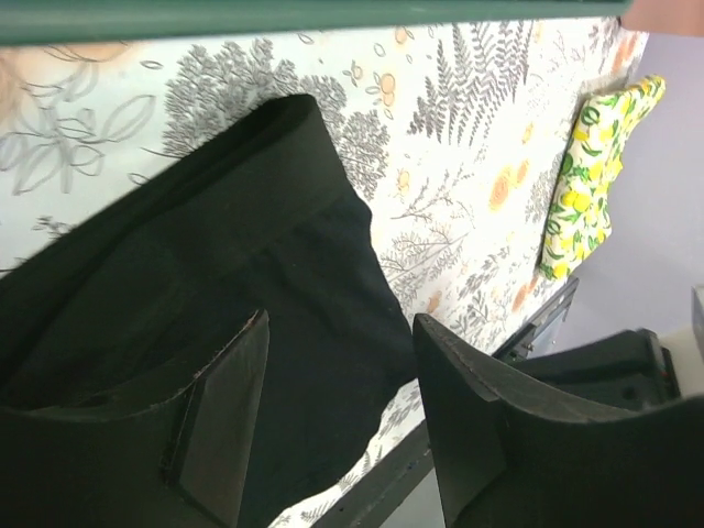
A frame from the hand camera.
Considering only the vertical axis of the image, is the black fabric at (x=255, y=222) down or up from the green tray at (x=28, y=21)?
down
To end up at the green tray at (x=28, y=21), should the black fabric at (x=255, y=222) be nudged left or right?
left
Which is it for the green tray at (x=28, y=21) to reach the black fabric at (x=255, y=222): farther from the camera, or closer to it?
farther
